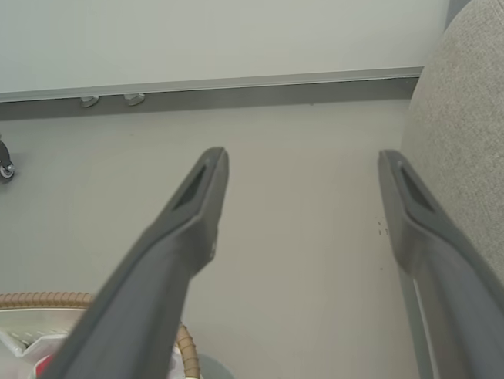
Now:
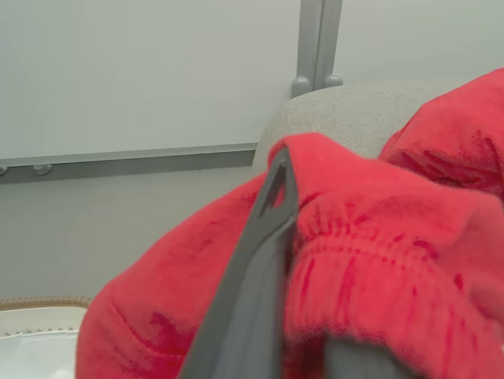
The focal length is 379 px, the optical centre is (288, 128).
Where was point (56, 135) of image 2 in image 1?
[141, 59]
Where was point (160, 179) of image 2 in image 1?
[266, 115]
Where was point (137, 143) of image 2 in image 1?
[237, 69]
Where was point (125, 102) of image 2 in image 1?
[218, 12]
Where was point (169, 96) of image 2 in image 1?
[275, 2]
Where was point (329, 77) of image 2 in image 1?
out of view
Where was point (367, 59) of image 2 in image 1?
out of view
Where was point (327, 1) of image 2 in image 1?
out of view
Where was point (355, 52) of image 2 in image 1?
out of view
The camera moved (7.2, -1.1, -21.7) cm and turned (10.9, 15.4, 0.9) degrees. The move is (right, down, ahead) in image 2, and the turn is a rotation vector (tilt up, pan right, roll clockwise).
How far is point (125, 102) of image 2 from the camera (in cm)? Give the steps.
Same point in image 1: (218, 12)
Lens distortion: small
Without the rotation = (218, 12) rotated by (-10.9, -15.4, -0.9) degrees = (108, 83)
Disparity in y = 83 - 102 = -19 px
Pixels from centre = 83 - 128 = -45 px
Depth = (focal length * move down - pixels from centre * move ahead) / disparity = (379 * (-1.1) - (-45) * (-21.7)) / (-19) = (-416.9 - 976.5) / (-19) = -1393.4 / (-19) = 73.3 cm
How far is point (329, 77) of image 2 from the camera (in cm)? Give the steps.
Same point in image 1: out of view, so can't triangulate
Estimated depth ~ 80.3 cm
